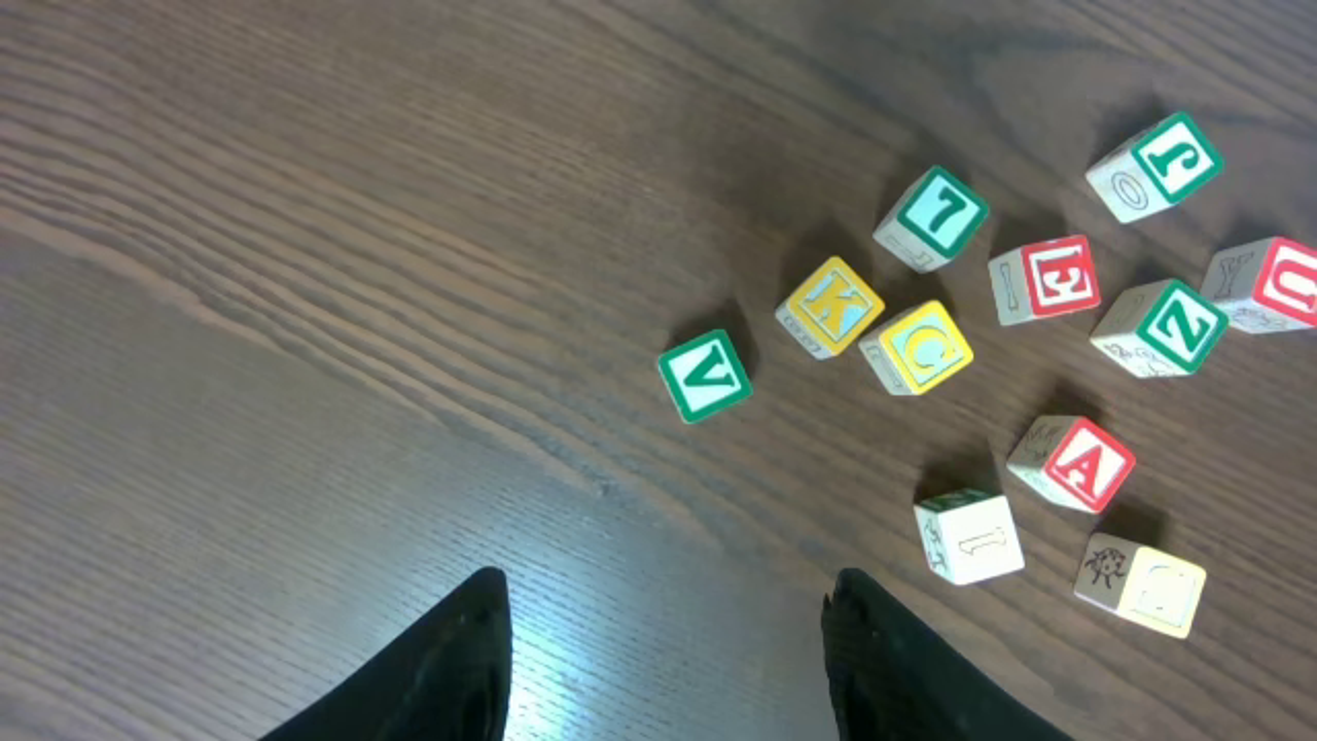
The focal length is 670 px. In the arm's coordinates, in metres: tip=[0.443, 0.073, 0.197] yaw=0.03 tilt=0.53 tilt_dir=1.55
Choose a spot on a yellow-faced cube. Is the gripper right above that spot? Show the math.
Yellow-faced cube: at (830, 309)
Going straight down, the gripper lands at: (648, 483)
Offset right in the image ≈ 0.072 m
Offset up in the image ≈ 0.073 m
Image right, in the arm's axes = (cos(yaw), sin(yaw)) = (cos(0.03), sin(0.03)) = (1.000, 0.030)
Image up, in the arm's axes = (-sin(yaw), cos(yaw)) = (-0.030, 1.000)
Move = offset right · image right + offset up · image up = 0.072 · (1.000, 0.030) + 0.073 · (-0.030, 1.000) = (0.070, 0.075) m
Goal = tip + move = (0.443, 0.073) + (0.070, 0.075) = (0.513, 0.148) m
Distance to move = √(0.070² + 0.075²) = 0.103 m
Lined up (within 0.02 m)? 0.103 ≥ 0.02, so no
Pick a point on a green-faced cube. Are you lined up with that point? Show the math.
Green-faced cube: at (1159, 330)
Going straight down, the gripper lands at: (648, 483)
Offset right in the image ≈ 0.208 m
Offset up in the image ≈ 0.065 m
Image right, in the arm's axes = (cos(yaw), sin(yaw)) = (cos(0.03), sin(0.03)) = (1.000, 0.030)
Image up, in the arm's axes = (-sin(yaw), cos(yaw)) = (-0.030, 1.000)
Move = offset right · image right + offset up · image up = 0.208 · (1.000, 0.030) + 0.065 · (-0.030, 1.000) = (0.206, 0.071) m
Goal = tip + move = (0.443, 0.073) + (0.206, 0.071) = (0.649, 0.144) m
Distance to move = √(0.206² + 0.071²) = 0.218 m
Lined up (within 0.02 m)? 0.218 ≥ 0.02, so no
